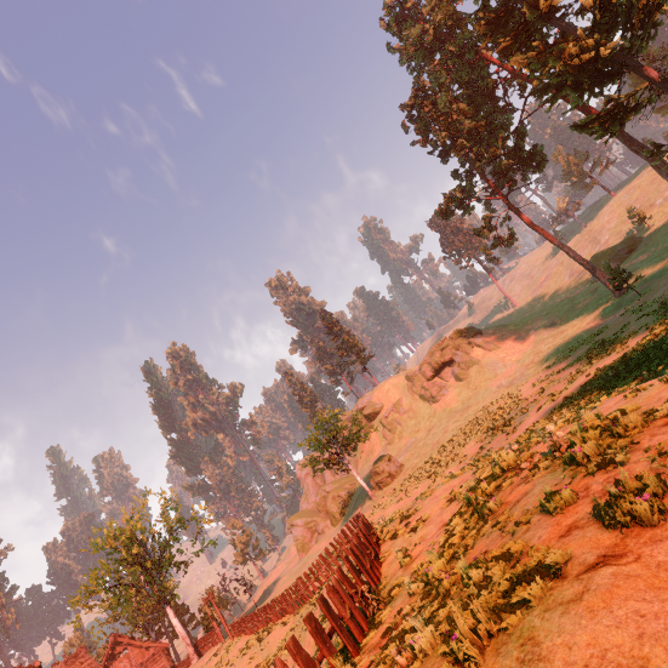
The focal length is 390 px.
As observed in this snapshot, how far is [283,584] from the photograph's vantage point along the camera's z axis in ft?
130

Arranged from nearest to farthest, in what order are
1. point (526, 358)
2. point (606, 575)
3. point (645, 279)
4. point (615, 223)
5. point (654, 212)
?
point (606, 575) → point (645, 279) → point (526, 358) → point (654, 212) → point (615, 223)

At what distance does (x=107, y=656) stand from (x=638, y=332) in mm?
59516

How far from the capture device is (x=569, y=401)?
19.9 metres

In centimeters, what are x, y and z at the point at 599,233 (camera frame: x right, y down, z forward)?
(4007, -1498, 6090)

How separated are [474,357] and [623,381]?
34523 millimetres

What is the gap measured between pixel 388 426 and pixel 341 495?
11.1 meters

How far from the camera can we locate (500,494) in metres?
8.48

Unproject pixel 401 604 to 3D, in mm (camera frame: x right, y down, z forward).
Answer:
(1369, 5512, 7650)

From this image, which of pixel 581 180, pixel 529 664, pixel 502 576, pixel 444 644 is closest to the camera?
pixel 529 664

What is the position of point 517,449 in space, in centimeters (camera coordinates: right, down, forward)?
(528, 337, 1125)

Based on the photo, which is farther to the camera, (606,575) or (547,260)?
(547,260)

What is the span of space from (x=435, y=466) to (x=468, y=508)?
81.7 ft

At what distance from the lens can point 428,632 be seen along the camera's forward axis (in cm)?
532

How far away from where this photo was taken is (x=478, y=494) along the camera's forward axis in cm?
923

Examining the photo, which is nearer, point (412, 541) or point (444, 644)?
point (444, 644)

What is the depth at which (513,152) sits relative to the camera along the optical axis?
40349 millimetres

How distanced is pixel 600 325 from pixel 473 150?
76.5 feet

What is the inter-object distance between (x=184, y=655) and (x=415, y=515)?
84.3 meters

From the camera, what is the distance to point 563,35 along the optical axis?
33.1 m

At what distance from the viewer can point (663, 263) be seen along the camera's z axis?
111 feet

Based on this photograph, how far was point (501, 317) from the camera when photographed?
72490 mm

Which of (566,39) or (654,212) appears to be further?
(654,212)
